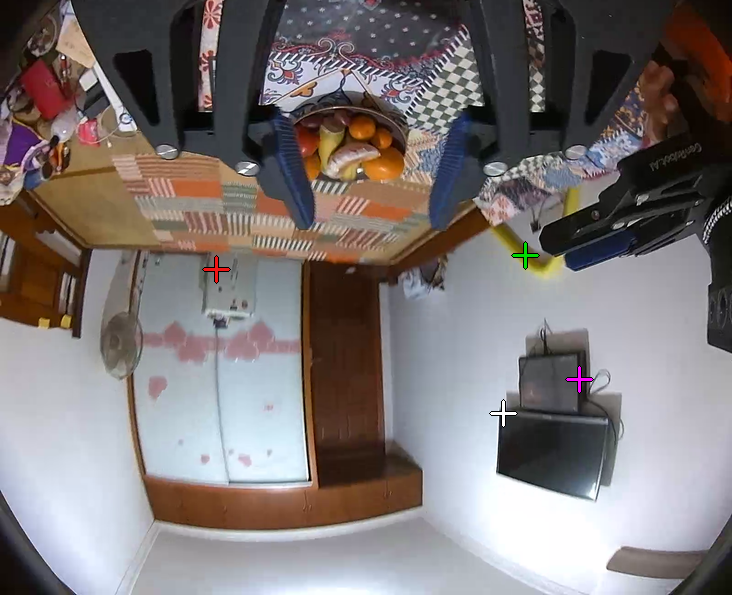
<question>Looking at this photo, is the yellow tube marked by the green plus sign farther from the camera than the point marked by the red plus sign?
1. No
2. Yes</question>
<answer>1</answer>
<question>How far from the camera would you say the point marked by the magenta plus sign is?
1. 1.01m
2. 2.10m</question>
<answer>1</answer>
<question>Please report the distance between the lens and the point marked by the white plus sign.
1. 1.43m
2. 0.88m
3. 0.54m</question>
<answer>1</answer>
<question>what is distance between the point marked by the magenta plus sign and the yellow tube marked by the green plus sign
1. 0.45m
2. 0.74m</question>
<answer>2</answer>
